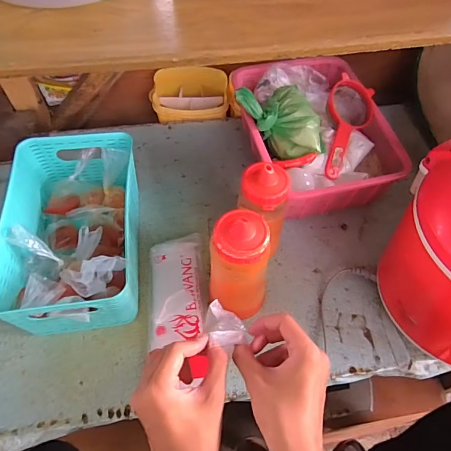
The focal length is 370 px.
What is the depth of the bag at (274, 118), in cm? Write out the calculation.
Edge pixels: (243, 87), (289, 159)
Physical span ≈ 13.6 cm
Span in pixels = √((289 - 243)² + (159 - 87)²) = 85 px
Depth = focal length × physical span / span in pixels = 370 × 13.6 / 85 = 59.2 cm
